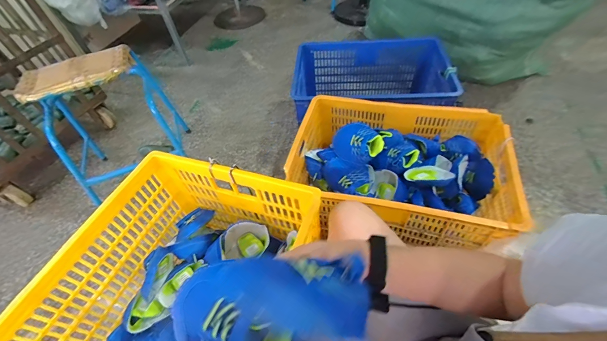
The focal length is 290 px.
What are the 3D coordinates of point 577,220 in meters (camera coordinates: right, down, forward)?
(0.269, 0.050, 0.281)

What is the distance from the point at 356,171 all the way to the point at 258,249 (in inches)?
14.23

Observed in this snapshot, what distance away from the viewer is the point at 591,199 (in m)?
1.003

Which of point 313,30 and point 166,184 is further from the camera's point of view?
point 313,30

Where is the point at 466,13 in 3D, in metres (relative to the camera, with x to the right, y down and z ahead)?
(0.682, -0.657, 1.192)

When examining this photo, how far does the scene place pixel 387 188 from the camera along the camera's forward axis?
0.875m

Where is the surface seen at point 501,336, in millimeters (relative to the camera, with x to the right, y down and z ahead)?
(161, 135, 232)

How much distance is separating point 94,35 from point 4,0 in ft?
4.000

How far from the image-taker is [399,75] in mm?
1376

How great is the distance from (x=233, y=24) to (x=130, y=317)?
2.196 m

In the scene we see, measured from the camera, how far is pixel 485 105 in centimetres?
134.7

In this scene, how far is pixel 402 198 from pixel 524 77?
1.206 meters

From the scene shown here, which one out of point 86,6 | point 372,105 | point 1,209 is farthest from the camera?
point 86,6

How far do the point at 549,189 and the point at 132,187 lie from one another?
4.495ft

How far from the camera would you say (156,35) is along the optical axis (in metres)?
2.149

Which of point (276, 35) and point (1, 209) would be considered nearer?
point (1, 209)

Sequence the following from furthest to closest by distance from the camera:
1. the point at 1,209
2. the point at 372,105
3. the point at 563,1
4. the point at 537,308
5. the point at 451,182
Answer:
the point at 1,209, the point at 563,1, the point at 372,105, the point at 451,182, the point at 537,308

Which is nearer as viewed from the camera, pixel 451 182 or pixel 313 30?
pixel 451 182

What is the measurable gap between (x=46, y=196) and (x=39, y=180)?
0.076 meters

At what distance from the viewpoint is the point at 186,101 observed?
1649 millimetres

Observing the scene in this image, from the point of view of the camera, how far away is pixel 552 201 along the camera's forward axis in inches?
39.97

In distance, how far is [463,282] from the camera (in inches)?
14.07

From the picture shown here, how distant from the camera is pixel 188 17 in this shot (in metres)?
2.343
